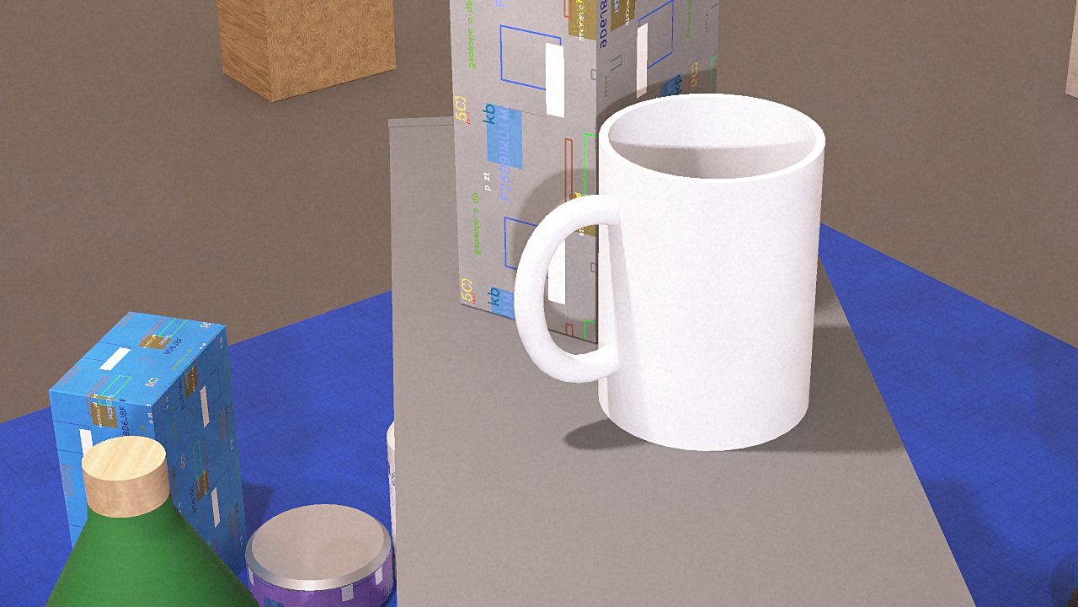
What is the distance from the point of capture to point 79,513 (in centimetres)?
107.5

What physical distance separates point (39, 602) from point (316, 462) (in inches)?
8.27

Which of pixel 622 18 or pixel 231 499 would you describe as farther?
pixel 231 499

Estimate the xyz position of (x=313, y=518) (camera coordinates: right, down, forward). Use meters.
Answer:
(-0.134, 0.128, 1.156)

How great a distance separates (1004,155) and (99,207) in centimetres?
159.4

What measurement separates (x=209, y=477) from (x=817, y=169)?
55.6cm

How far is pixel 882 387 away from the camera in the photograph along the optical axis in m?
1.35

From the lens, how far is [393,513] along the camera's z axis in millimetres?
1132

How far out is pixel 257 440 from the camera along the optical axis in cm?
129.9

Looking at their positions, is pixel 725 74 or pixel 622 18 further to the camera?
pixel 725 74

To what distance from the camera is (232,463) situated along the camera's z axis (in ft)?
3.73

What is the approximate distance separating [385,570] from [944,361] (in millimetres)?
470

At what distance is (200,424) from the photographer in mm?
1087

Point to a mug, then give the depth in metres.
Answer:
(694,271), 0.645 metres

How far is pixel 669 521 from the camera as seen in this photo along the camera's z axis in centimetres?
63.9

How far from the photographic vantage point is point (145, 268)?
312.0cm

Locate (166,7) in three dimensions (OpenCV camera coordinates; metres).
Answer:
(-0.811, -0.644, 4.225)

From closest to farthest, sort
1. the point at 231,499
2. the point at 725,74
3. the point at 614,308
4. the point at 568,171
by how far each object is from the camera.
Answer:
the point at 614,308
the point at 568,171
the point at 231,499
the point at 725,74
